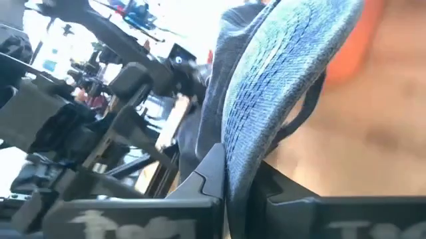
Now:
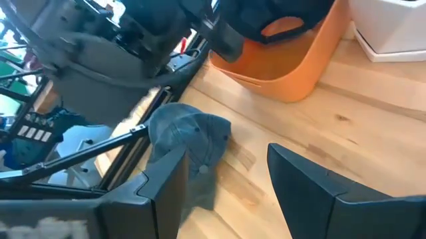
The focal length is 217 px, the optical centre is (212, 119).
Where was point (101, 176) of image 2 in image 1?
hidden
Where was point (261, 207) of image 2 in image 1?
hidden
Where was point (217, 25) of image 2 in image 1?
moved
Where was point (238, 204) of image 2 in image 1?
hidden
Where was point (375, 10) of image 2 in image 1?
out of view
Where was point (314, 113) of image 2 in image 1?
[367, 92]
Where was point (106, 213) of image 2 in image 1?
on the gripper
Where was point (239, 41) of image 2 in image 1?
moved
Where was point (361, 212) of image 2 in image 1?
on the gripper
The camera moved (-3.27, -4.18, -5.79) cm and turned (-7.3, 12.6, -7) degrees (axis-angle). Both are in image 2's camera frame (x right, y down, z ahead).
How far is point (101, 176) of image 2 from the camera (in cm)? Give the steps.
Same point in image 1: hidden, so can't triangulate
Depth by eye ≈ 64.0 cm
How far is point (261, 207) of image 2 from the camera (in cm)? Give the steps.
Same point in image 1: hidden, so can't triangulate
Depth by eye ≈ 36.9 cm
